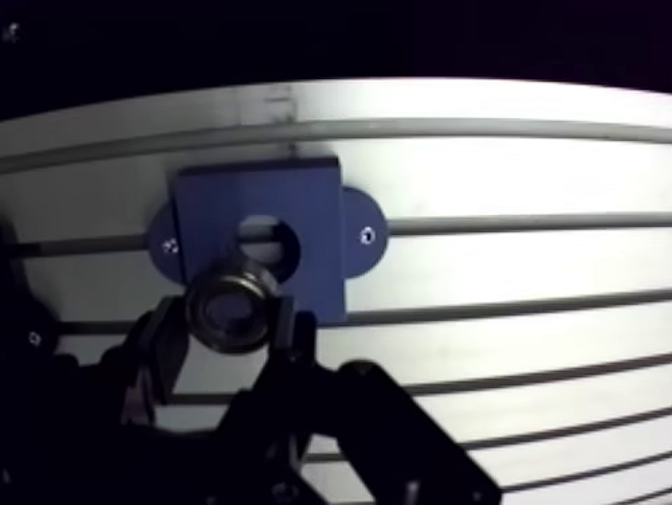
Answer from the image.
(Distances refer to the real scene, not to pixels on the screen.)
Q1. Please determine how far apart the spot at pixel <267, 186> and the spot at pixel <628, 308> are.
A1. 22.8 cm

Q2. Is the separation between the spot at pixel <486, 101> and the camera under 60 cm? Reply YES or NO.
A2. YES

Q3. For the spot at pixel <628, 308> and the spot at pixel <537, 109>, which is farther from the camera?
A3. the spot at pixel <628, 308>

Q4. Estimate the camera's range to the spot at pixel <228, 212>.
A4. 22.4 cm

